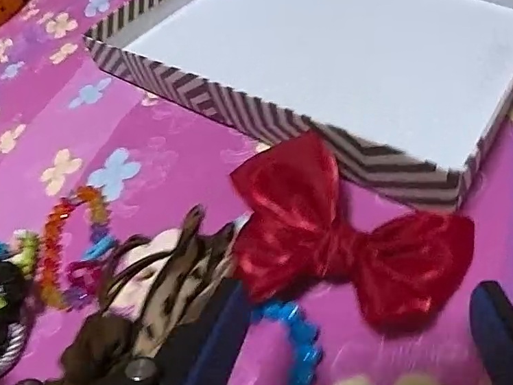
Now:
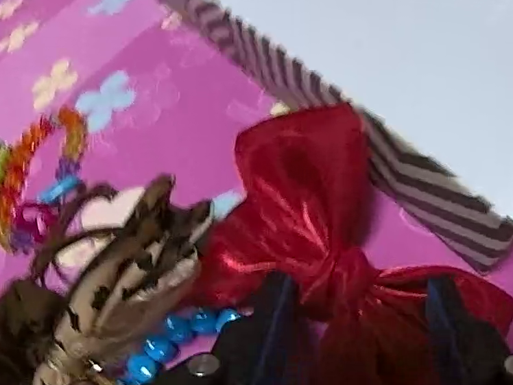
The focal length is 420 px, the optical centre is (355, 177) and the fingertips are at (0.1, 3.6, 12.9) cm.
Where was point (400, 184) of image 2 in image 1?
[368, 173]
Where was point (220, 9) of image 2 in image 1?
[198, 77]
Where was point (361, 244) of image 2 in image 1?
[348, 220]
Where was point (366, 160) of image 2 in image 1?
[339, 165]
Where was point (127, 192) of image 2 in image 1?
[159, 235]
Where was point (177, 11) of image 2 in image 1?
[152, 89]
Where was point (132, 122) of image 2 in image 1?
[146, 184]
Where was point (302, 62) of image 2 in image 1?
[275, 104]
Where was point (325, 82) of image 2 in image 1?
[297, 114]
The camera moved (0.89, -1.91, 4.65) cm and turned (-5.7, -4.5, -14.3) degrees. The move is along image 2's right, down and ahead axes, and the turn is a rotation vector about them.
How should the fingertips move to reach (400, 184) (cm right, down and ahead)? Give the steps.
Match in image 1: (368, 173)
Lens distortion: small
With the camera's turn undone = (368, 173) rotated by (5.7, 4.5, 14.3) degrees = (407, 139)
Shift in y = 139 - 184 = -45 px
Pixels from centre = 139 - 177 = -38 px
Depth = (focal length * move down - pixels from centre * move ahead) / shift = (420 * (-1.91) - (-38) * 4.65) / (-45) = (-802.2 - (-176.7)) / (-45) = -625.5 / (-45) = 13.9 cm
Right of the camera = (x - centre x) * depth / focal length = (400 - 355) * 13.9 / 420 = 1.5 cm
Down from the camera = (y - centre y) * depth / focal length = (184 - 177) * 13.9 / 420 = 0.2 cm
Offset = (right, down, depth) - fingertips = (1.5, 0.2, 13.9) - (0.1, 3.6, 12.9) = (1.4, -3.4, 1.0) cm
Between the fingers? no
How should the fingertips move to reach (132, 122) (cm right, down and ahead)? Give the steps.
Match in image 1: (146, 184)
Lens distortion: noticeable, but triangulation still works here
With the camera's turn undone = (146, 184) rotated by (5.7, 4.5, 14.3) degrees = (193, 96)
Shift in x = 193 - 132 = 61 px
Pixels from centre = 193 - 355 = -162 px
Depth = (focal length * move right - pixels from centre * move ahead) / shift = (420 * 0.89 - (-162) * 4.65) / 61 = (373.8 - (-753.3)) / 61 = 1127.1 / 61 = 18.5 cm
Right of the camera ~ -11.0 cm
Down from the camera ~ -2.7 cm
Offset = (right, down, depth) - fingertips = (-11.0, -2.7, 18.5) - (0.1, 3.6, 12.9) = (-11.1, -6.3, 5.6) cm
Between the fingers? no
